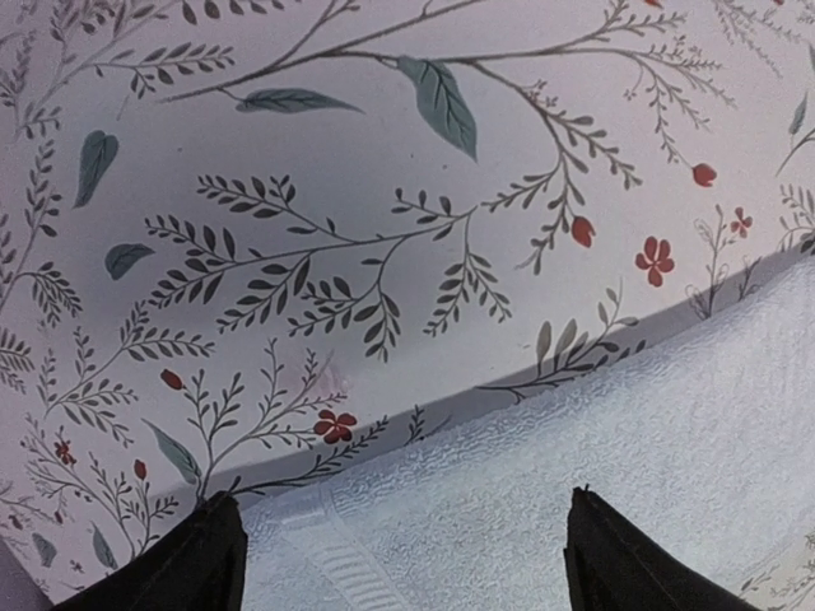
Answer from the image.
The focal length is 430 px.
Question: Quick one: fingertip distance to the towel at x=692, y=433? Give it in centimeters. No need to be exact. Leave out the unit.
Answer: 13

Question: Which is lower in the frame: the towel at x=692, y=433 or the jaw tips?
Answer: the jaw tips

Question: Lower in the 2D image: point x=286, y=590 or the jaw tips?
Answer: point x=286, y=590

